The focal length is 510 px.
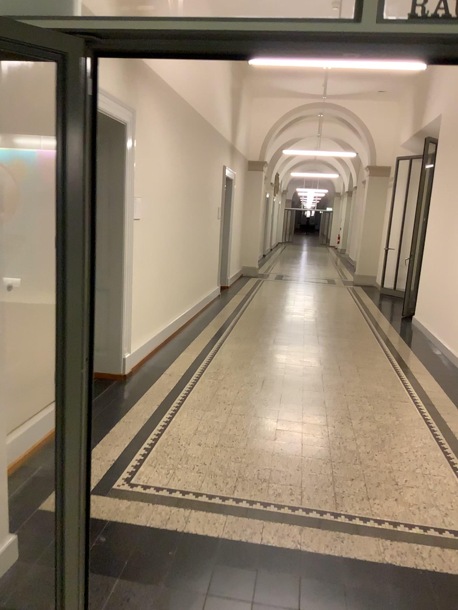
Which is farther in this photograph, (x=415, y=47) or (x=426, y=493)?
(x=426, y=493)

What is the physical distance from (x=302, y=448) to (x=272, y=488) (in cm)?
64

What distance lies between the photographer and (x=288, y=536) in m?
2.61

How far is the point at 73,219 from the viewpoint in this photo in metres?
1.60

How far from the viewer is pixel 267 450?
140 inches

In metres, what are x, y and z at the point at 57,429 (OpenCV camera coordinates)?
(-0.54, 0.41, 1.60)

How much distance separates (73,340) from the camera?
1.65 metres

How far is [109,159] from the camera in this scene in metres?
4.62

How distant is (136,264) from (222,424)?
1.76 meters

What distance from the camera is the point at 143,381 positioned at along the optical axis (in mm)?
4750

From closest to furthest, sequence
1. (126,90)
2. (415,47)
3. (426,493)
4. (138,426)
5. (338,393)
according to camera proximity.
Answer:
1. (415,47)
2. (426,493)
3. (138,426)
4. (126,90)
5. (338,393)

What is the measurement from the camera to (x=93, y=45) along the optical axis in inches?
59.1

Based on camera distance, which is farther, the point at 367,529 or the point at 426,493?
the point at 426,493

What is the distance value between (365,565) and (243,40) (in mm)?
2327

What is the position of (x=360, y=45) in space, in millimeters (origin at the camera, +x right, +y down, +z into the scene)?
(369, -707, 1414)

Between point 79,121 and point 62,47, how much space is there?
202 millimetres

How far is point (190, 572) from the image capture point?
2309 mm

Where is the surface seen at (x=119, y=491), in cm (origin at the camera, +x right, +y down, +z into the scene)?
(-63, 111, 292)

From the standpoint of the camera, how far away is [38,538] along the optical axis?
167 centimetres

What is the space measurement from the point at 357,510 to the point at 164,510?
110 centimetres

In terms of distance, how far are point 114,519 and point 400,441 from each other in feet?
7.34

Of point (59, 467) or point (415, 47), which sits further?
point (59, 467)

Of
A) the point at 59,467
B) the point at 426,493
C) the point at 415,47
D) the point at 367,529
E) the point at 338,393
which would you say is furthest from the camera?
the point at 338,393
